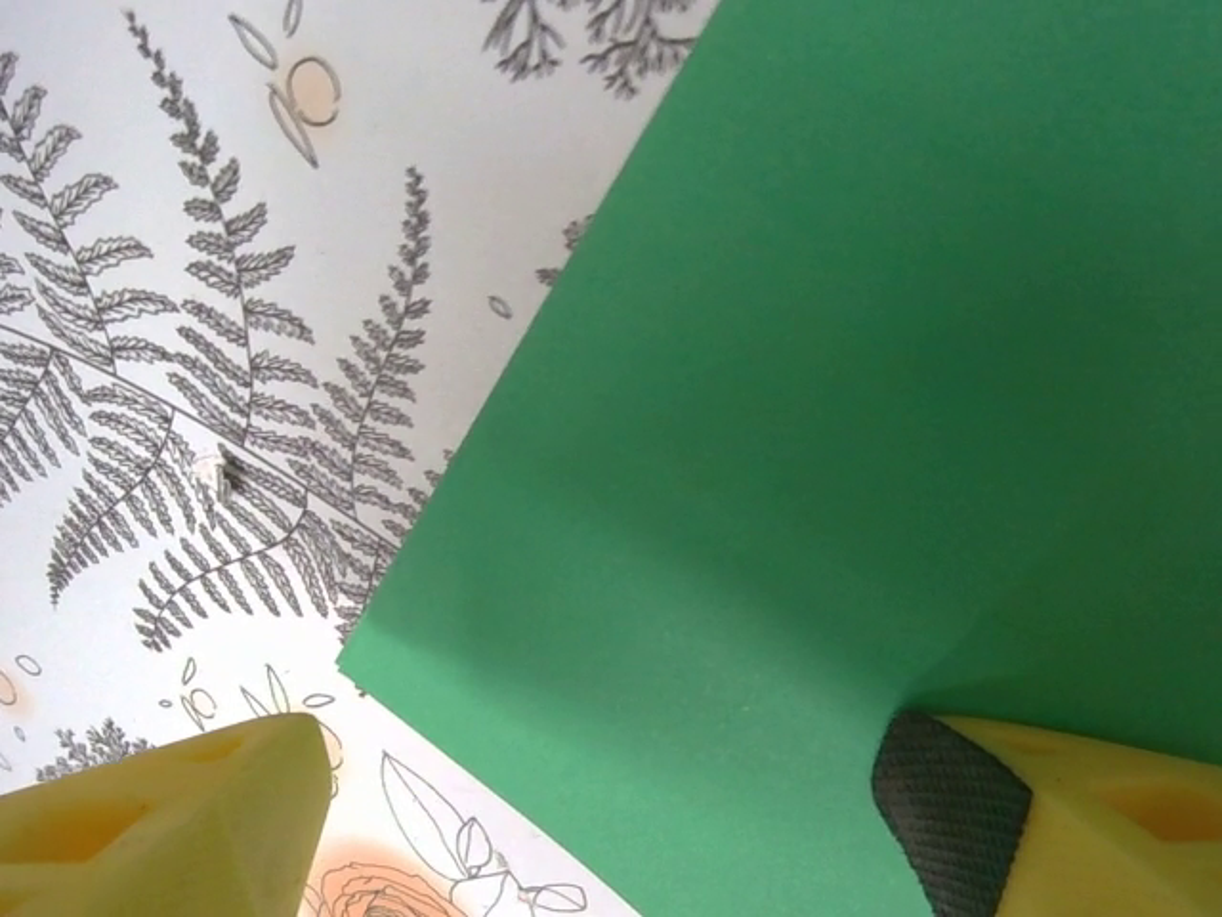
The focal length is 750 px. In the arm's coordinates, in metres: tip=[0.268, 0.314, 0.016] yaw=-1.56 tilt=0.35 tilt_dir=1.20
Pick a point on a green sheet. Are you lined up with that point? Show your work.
Green sheet: at (846, 438)
Where the gripper would land: (642, 708)
Offset right in the picture ~ 0.023 m
Offset up in the picture ~ 0.040 m
Picture right, in the arm's axes = (cos(yaw), sin(yaw)) = (cos(-1.56), sin(-1.56)) = (0.011, -1.000)
Picture up, in the arm's axes = (-sin(yaw), cos(yaw)) = (1.000, 0.011)
Move = offset right * picture right + offset up * picture up = 0.023 * (0.011, -1.000) + 0.040 * (1.000, 0.011) = (0.040, -0.023) m
Target = tip + move = (0.268, 0.314) + (0.040, -0.023) = (0.308, 0.291) m
Length of the move = sqrt(0.040**2 + (-0.023)**2) = 0.046 m
Lined up (within 0.02 m)? 0.046 >= 0.02, so no
